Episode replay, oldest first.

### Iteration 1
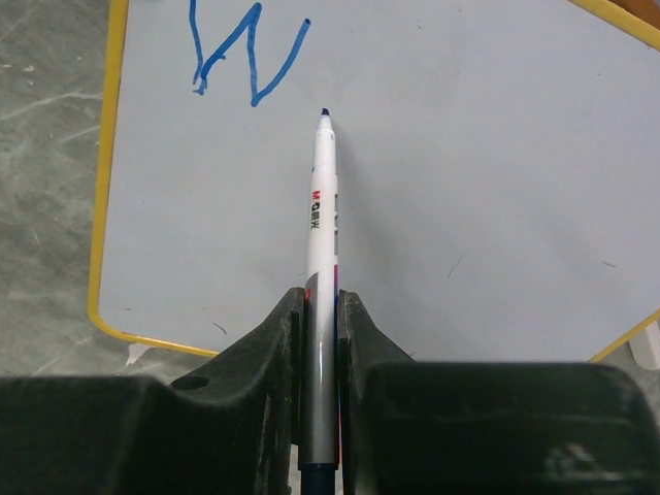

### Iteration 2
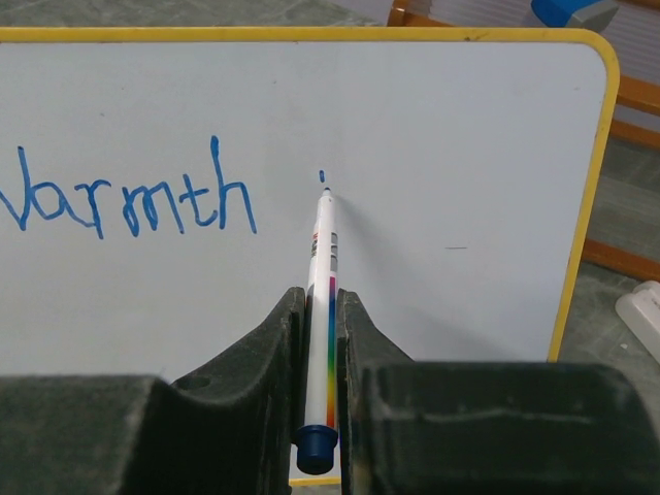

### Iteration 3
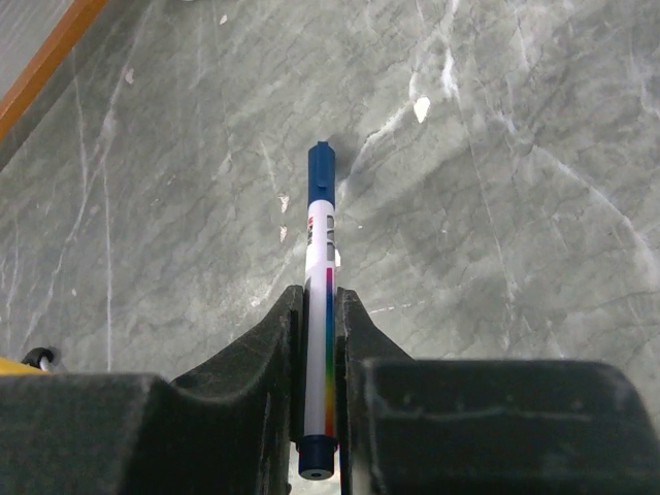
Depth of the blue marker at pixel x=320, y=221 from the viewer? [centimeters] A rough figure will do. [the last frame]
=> 17 cm
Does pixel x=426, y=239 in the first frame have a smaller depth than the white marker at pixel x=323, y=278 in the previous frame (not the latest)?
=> no
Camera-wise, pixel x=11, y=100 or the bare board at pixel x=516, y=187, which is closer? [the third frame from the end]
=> the bare board at pixel x=516, y=187
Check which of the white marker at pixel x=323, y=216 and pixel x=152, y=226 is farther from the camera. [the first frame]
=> pixel x=152, y=226
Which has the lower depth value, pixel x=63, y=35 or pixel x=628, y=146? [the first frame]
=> pixel x=628, y=146
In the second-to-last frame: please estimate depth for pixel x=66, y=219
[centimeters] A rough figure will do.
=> 22 cm
